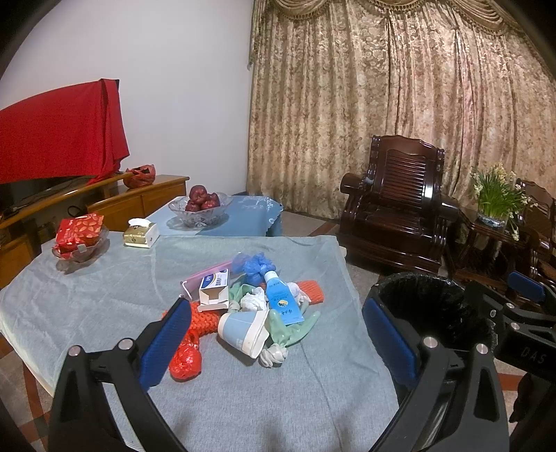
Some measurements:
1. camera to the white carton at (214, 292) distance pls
360 mm
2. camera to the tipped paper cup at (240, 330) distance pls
298 mm
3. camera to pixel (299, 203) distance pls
2462 mm
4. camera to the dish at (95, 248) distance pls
515 mm
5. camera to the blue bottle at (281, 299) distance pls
385 mm
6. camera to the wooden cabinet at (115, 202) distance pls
1037 mm
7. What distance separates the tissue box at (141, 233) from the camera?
601 mm
